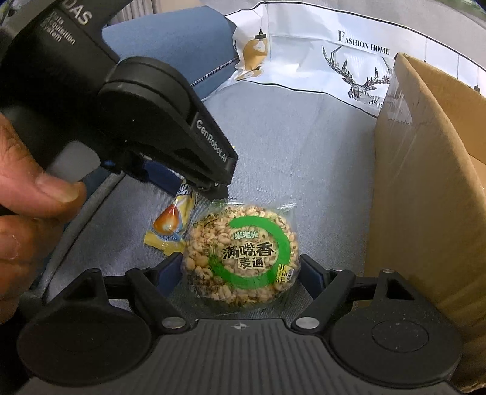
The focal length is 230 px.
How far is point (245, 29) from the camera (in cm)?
35.5
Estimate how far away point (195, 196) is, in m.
0.186
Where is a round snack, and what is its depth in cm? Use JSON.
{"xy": [242, 251], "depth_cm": 11.4}
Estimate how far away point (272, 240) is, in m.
0.118
